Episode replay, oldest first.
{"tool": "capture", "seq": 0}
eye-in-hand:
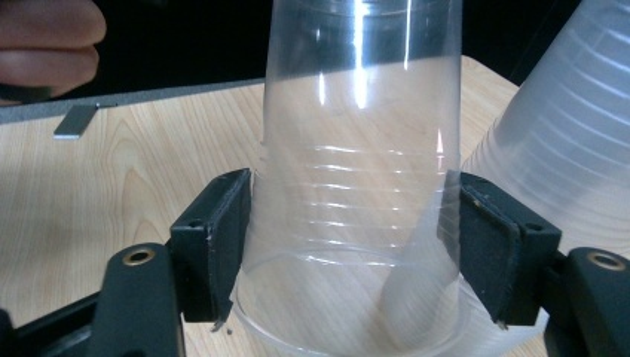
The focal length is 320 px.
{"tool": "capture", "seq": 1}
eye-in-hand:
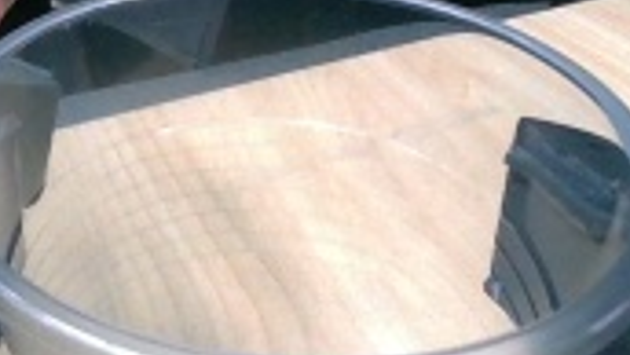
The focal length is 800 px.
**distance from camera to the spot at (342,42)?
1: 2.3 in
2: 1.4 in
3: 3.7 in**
3

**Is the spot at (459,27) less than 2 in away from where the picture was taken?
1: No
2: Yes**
1

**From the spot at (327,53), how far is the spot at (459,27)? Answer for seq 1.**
0.6 in

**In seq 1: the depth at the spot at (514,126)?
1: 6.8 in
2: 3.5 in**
2

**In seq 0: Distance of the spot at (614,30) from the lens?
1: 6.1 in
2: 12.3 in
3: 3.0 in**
3

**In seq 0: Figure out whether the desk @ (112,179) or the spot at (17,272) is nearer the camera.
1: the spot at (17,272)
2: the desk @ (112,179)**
1

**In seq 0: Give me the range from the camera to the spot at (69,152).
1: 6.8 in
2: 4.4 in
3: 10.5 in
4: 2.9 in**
3

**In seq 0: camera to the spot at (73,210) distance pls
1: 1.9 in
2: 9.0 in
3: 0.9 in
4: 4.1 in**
2

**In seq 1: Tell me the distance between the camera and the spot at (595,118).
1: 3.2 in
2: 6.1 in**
1

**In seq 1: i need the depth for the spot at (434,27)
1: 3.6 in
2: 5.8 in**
1

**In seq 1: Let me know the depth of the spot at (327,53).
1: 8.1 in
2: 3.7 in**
2

